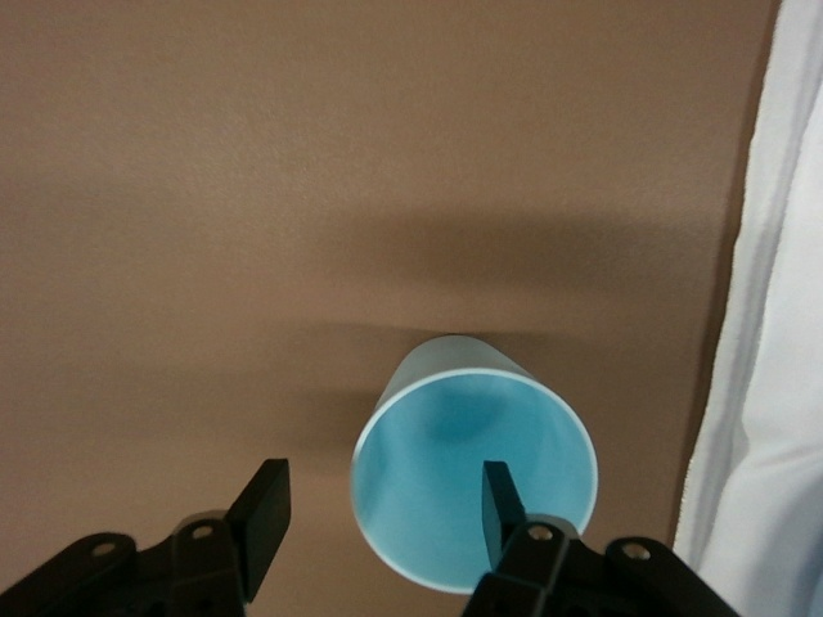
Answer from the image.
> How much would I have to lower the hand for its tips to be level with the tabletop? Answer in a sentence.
The tips are 0.075 metres up.
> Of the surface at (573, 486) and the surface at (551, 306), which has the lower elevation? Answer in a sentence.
It's the surface at (551, 306).
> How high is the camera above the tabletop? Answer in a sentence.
It's 0.225 metres up.
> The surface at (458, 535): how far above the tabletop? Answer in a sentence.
It's 0.063 metres up.
